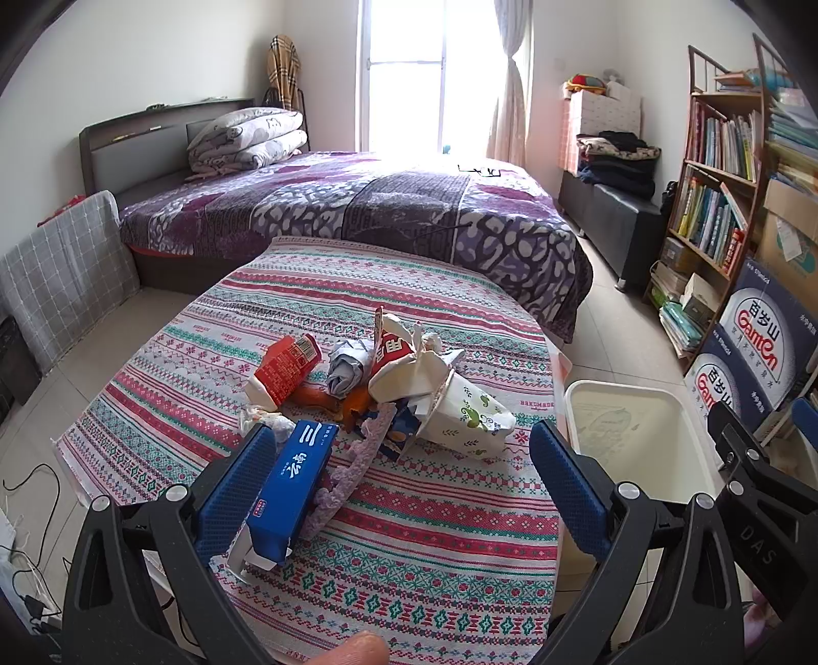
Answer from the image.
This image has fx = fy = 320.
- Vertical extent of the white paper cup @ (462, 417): 5.4 centimeters
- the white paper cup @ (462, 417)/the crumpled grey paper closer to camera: the white paper cup
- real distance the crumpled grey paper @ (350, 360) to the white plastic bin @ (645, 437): 47.5 centimeters
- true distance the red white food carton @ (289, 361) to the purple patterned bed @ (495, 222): 52.6 centimeters
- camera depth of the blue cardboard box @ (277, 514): 17.7 centimeters
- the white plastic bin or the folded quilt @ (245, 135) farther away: the folded quilt
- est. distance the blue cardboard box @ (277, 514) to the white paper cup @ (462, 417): 17.1 centimeters
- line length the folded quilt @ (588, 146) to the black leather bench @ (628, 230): 72.2 centimeters
